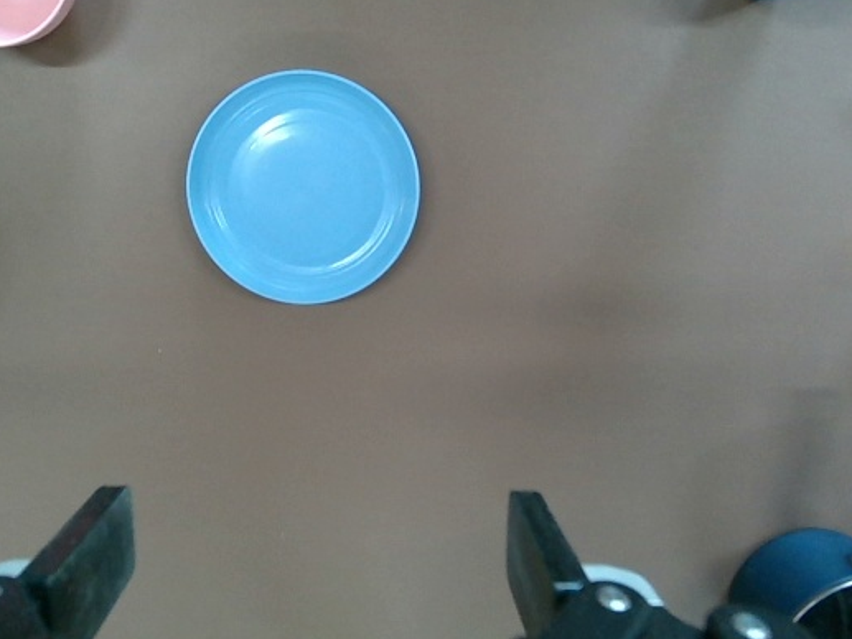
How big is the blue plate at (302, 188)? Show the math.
True size ≈ 20.2 cm
Edges: (185, 186), (421, 186)
Size in the image = 421 - 185 = 236 px
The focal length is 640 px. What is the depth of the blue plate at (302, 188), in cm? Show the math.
Depth = focal length * true size / size in the image = 640 * 20.2 / 236 = 54.8 cm
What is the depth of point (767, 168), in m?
0.57
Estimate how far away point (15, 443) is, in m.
0.61
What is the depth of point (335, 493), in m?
0.62
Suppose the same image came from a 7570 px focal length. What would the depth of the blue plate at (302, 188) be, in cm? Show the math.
Depth = focal length * true size / size in the image = 7570 * 20.2 / 236 = 647.9 cm
